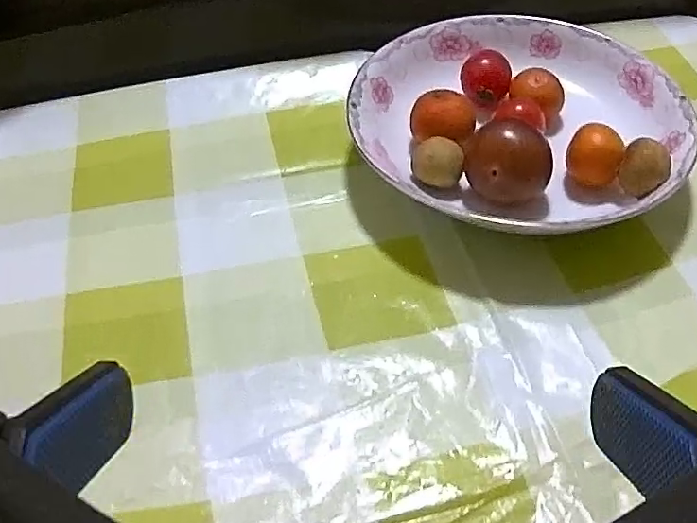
[request] Quick one: is the dark red round fruit at pixel (x=510, y=163) under 0.07 meters wide?
[reply] yes
[request] Which sits further from the lens, the red tomato at pixel (x=484, y=73) or the glossy green-and-white checked cloth at pixel (x=363, y=376)?
[reply] The red tomato lies farther out.
[request] Which lies at a shorter distance from the camera: the dark red round fruit at pixel (x=510, y=163) or the plate at pixel (x=610, y=81)?
[reply] The dark red round fruit is nearer.
